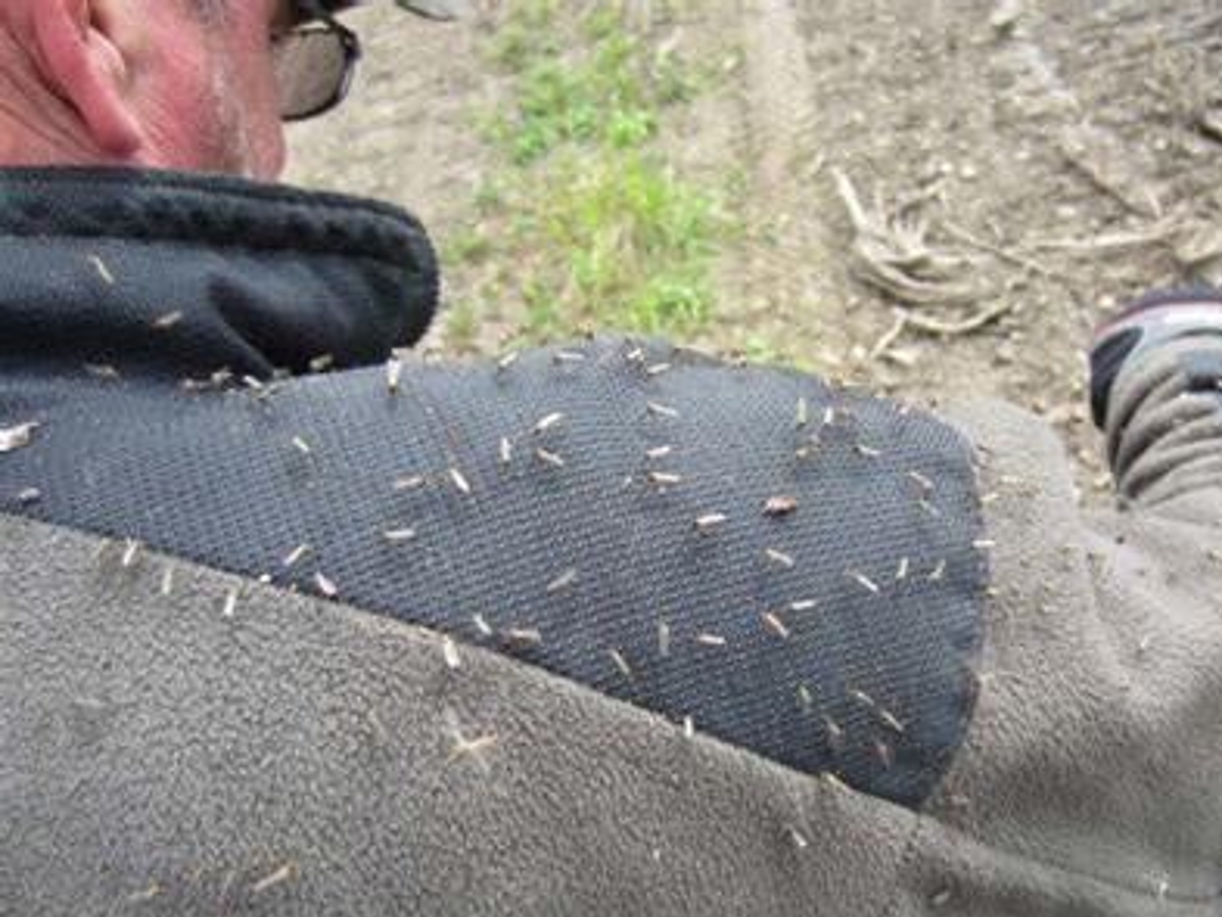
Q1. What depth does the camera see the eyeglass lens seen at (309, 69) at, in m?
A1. 0.92 meters

